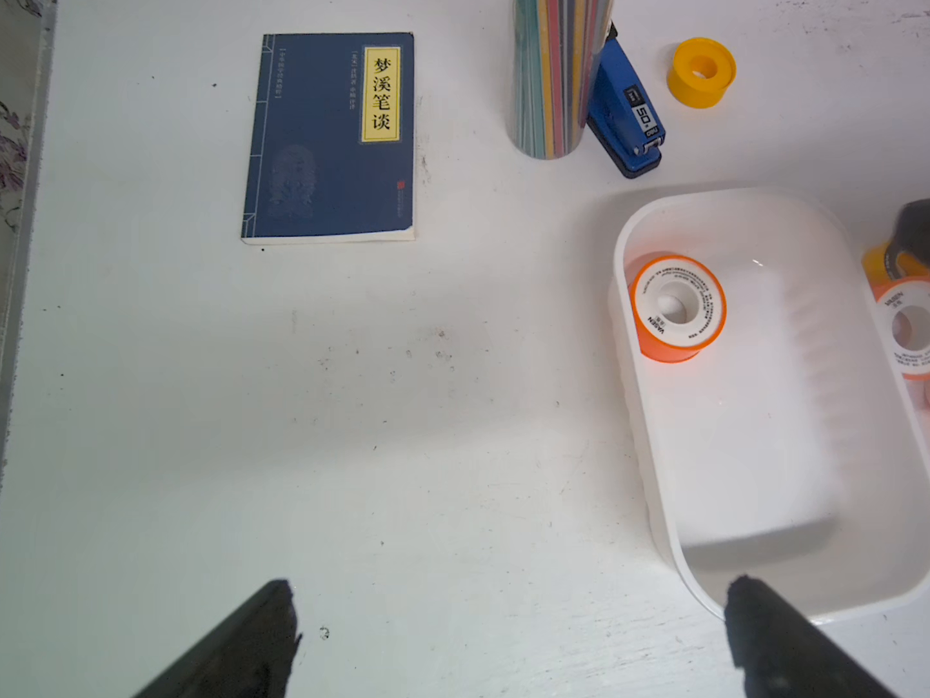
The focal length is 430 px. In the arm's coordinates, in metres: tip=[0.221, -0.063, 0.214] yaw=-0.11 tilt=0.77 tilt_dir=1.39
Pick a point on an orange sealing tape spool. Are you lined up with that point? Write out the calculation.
Orange sealing tape spool: pixel (674, 290)
Spot straight below the gripper: (503, 532)
Offset right in the picture ~ 0.122 m
Offset up in the picture ~ 0.155 m
Picture right, in the arm's axes = (cos(yaw), sin(yaw)) = (cos(-0.11), sin(-0.11)) = (0.994, -0.110)
Picture up, in the arm's axes = (-sin(yaw), cos(yaw)) = (0.110, 0.994)
Move = offset right * picture right + offset up * picture up = 0.122 * (0.994, -0.110) + 0.155 * (0.110, 0.994) = (0.138, 0.141) m
Target = tip + move = (0.221, -0.063) + (0.138, 0.141) = (0.359, 0.078) m
Distance to move = sqrt(0.138**2 + 0.141**2) = 0.197 m
Lined up (within 0.02 m)? 0.197 >= 0.02, so no
